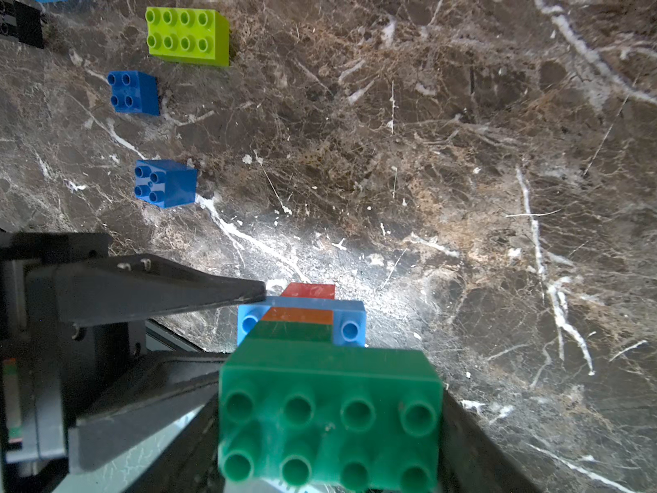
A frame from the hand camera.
The axial distance from the jaws to the blue square brick at (135,95) is 212 mm.
From where the picture was taken, the lime green brick at (187,33) is about 221 mm away.
The horizontal offset in the image from the tool tip to the blue square brick at (135,95) is 176 mm to the left.
